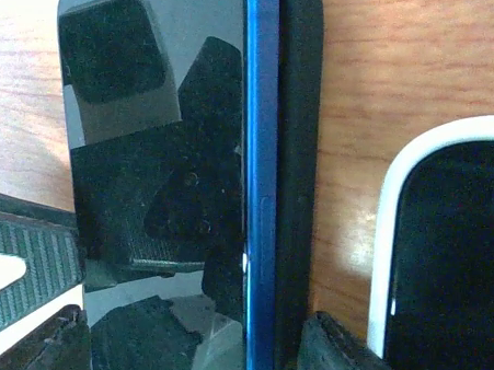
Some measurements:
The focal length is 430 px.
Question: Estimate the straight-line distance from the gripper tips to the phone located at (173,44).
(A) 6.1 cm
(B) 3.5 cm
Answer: A

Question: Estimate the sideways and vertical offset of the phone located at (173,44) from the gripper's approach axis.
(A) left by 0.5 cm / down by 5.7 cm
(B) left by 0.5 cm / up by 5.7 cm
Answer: B

